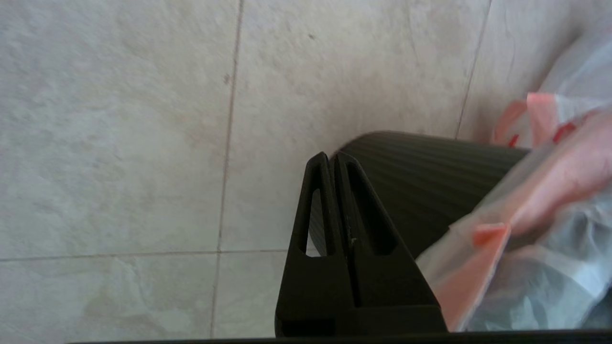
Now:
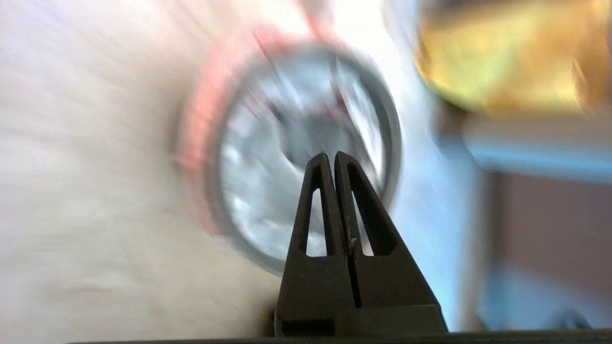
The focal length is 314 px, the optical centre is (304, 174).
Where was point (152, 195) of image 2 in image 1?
[258, 232]
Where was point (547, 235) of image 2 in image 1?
out of view
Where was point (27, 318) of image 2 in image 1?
[55, 330]
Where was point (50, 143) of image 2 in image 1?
[174, 126]
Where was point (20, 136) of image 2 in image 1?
[145, 105]
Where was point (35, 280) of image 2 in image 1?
[83, 288]
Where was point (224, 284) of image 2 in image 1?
out of view
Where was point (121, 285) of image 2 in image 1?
[174, 328]
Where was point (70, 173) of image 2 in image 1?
[179, 171]
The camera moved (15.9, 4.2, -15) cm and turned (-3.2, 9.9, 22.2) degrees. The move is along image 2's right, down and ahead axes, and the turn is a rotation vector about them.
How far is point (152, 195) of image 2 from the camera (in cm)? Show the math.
Match in image 1: (258, 232)
Lens distortion: small
Without the rotation = (258, 232) rotated by (3.2, -9.9, -22.2) degrees = (226, 240)
Disparity in x = 226 - 152 = 74 px
Pixels from centre = 226 - 304 = -78 px
Depth = (focal length * move right - pixels from centre * move ahead) / disparity = (314 * 15.9 - (-78) * (-15)) / 74 = (4992.6 - 1170) / 74 = 3822.6 / 74 = 51.7 cm
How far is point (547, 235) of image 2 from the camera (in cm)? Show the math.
Match in image 1: out of view, so can't triangulate
Depth ≈ 110.0 cm
